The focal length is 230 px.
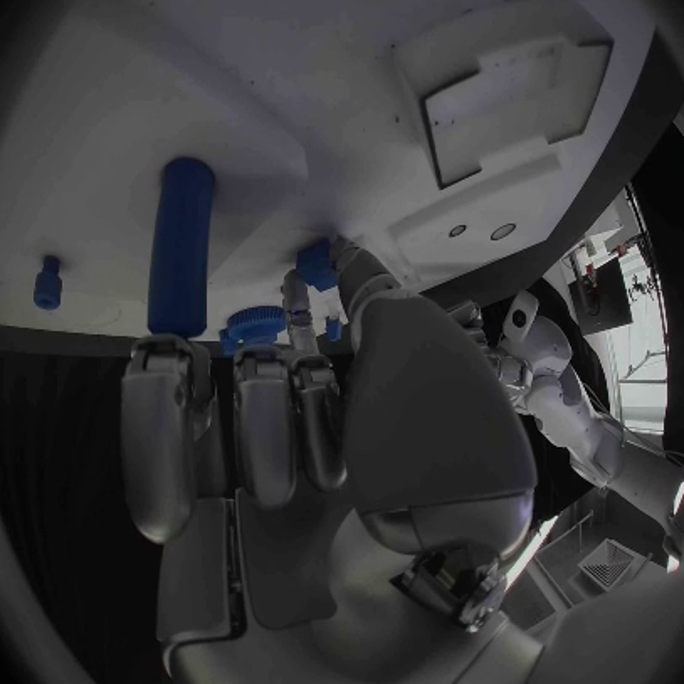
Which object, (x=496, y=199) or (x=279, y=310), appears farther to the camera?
(x=279, y=310)

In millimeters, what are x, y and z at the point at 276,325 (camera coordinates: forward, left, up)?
(209, 62, 12)

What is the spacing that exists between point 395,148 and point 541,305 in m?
1.449

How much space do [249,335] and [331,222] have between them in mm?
127

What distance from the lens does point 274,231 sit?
109mm

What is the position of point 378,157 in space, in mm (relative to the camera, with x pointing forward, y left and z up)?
(80, -15, 62)

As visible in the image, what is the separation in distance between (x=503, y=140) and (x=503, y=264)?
25.8 centimetres

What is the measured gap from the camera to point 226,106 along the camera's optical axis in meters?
0.039

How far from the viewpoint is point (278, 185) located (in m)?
0.067

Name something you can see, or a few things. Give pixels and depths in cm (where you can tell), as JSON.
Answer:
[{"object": "blue gear", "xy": [256, 326], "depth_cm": 19.9}, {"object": "small blue peg", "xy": [47, 281]}, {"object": "blue cylinder", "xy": [182, 246], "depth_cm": 4.5}]

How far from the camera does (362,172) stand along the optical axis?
0.285ft

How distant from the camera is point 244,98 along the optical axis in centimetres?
4.2

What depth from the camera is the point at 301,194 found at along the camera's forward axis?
0.297ft

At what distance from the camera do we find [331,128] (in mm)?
64

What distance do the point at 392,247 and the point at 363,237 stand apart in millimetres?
31

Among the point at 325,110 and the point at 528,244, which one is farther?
the point at 528,244

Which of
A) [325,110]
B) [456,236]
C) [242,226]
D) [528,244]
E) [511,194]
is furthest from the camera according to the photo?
[528,244]

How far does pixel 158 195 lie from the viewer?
0.051 m
